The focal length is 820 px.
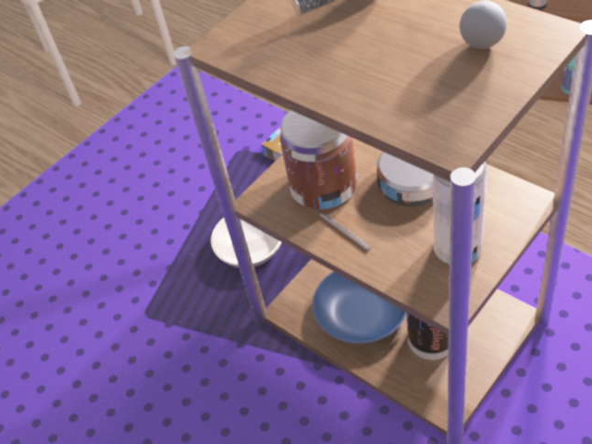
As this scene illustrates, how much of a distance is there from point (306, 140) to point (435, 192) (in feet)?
0.528

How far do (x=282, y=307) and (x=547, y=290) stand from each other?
1.204ft

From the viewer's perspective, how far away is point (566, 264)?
3.902ft

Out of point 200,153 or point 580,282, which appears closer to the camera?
point 580,282

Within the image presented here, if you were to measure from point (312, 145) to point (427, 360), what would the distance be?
1.216 ft

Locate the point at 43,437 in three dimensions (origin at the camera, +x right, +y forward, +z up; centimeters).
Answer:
(-34.6, 111.8, -29.6)

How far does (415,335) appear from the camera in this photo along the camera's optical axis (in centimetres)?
107.3

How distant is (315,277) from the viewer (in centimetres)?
121.6

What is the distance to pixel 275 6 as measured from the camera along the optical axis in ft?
2.813

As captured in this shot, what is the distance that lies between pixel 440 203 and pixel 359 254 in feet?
0.442

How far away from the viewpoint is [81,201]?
1404mm

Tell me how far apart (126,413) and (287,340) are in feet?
0.800

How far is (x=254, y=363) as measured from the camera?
1150 mm

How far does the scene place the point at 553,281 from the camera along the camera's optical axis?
1.057 meters

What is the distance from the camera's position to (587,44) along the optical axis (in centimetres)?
77.2

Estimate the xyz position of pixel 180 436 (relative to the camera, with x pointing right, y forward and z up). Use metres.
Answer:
(-0.154, 1.093, -0.286)

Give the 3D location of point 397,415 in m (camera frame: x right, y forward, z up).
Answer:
(0.132, 1.071, -0.253)

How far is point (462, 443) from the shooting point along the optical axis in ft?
3.384

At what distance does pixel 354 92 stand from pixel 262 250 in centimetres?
55.7
